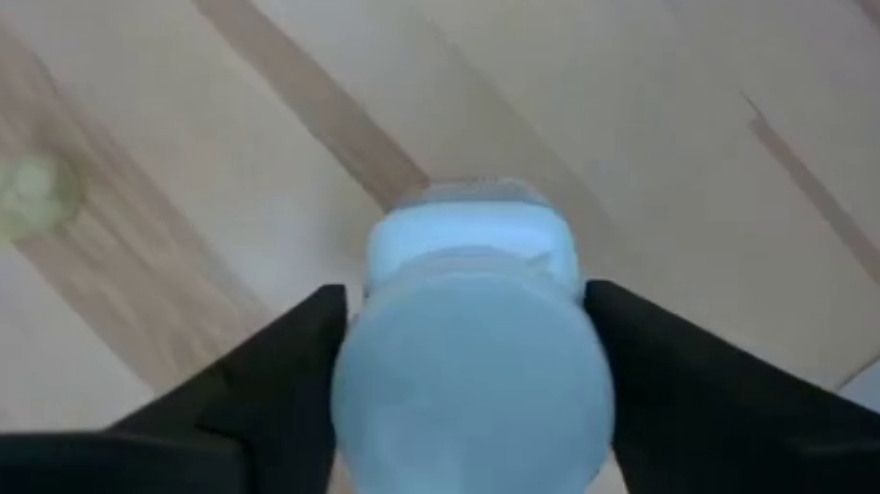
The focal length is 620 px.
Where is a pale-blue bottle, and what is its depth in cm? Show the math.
Location: (471, 400)
Opposite edges: (337, 360), (606, 360)
Apparent size = 606 - 337 = 269 px
Physical size ≈ 3.5 cm
Depth = focal length · physical size / apparent size = 620 · 3.5 / 269 = 8.1 cm
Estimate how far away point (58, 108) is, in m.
0.175
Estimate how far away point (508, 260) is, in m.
0.087
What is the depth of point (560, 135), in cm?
16.0
